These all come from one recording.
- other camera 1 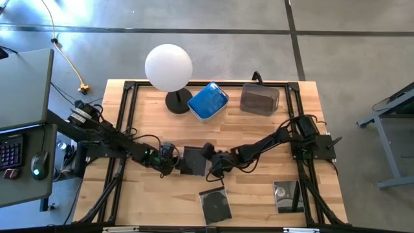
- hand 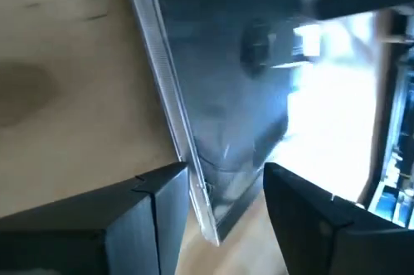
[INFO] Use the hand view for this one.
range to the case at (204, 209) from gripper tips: 3 centimetres
